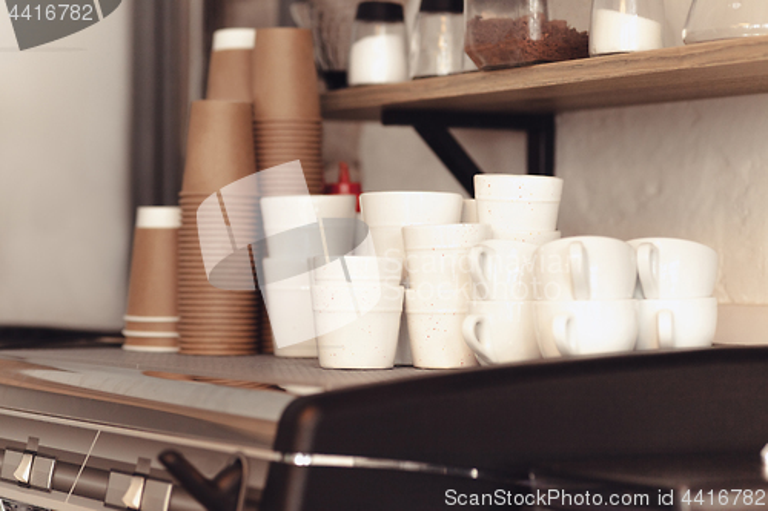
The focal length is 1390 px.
From the camera's viewpoint, the closer of the stacked coffee cup @ x=206, y=184 and the white ceramic cup @ x=584, y=269 is the white ceramic cup.
Tip to tip, the white ceramic cup @ x=584, y=269 measures about 0.10 m.
Taking depth into account, the brown kraft paper cup @ x=218, y=146 and the white ceramic cup @ x=584, y=269 are 0.50 m apart.
The estimated length of the stacked coffee cup @ x=206, y=184 is 0.29 m.
The true width of the stacked coffee cup @ x=206, y=184 is 0.08 m.
In reality, the brown kraft paper cup @ x=218, y=146 is 0.08 m wide.
From the shelf metal bracket @ x=458, y=155 to the stacked coffee cup @ x=206, y=184 it is 0.34 m.
